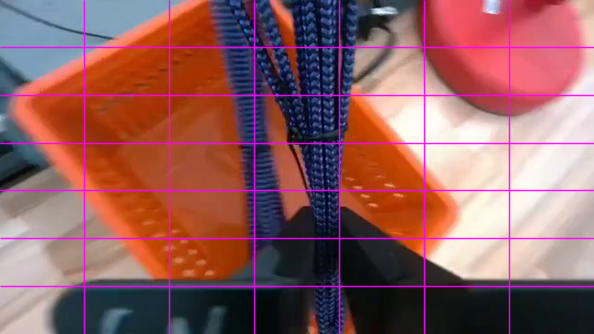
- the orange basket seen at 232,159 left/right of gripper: left
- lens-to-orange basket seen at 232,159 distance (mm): 183
